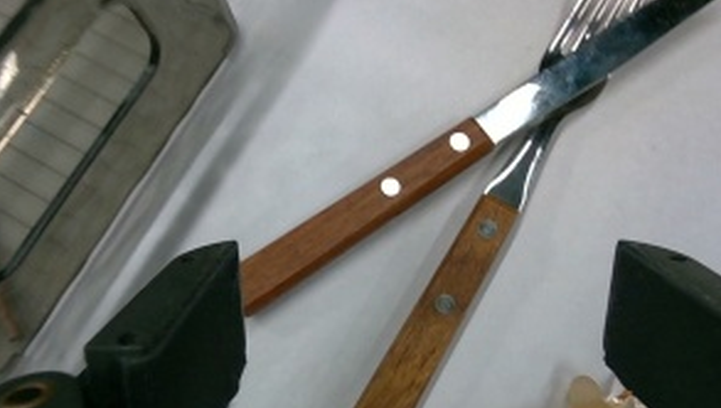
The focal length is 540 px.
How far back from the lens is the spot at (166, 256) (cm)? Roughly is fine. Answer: 18
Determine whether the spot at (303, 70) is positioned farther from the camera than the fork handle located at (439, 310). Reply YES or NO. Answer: YES
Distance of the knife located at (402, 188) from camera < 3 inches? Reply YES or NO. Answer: NO
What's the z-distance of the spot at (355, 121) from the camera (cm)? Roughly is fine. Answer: 19
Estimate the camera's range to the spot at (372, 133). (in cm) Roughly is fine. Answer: 19
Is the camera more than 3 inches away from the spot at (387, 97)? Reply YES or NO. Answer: YES
